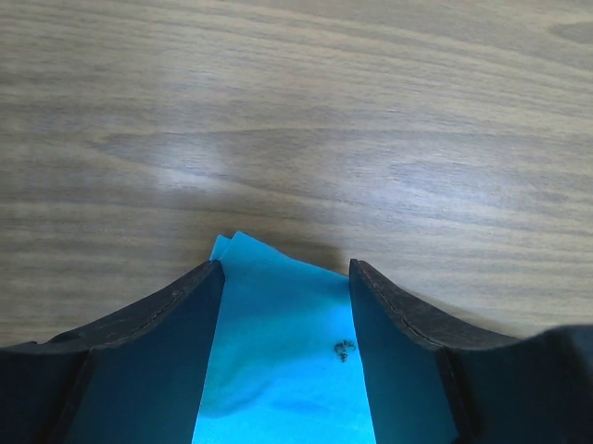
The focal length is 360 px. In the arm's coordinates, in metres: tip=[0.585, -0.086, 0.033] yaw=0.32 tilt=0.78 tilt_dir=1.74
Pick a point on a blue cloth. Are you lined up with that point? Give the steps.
Blue cloth: pixel (279, 386)
Where the gripper would land if lowered vertically: (283, 264)
Error right in the image ~ -0.002 m
Error up in the image ~ -0.057 m
Image right, in the arm's axes = (cos(yaw), sin(yaw)) = (cos(0.32), sin(0.32)) = (0.949, 0.315)
Image up, in the arm's axes = (-sin(yaw), cos(yaw)) = (-0.315, 0.949)
Move = error right * image right + error up * image up = -0.002 * (0.949, 0.315) + (-0.057) * (-0.315, 0.949) = (0.016, -0.055) m
New position = tip + move = (0.585, -0.086) + (0.016, -0.055) = (0.601, -0.141) m
Length of the move = sqrt(0.016**2 + (-0.055)**2) = 0.057 m
Lined up (within 0.02 m)? 0.057 >= 0.02, so no
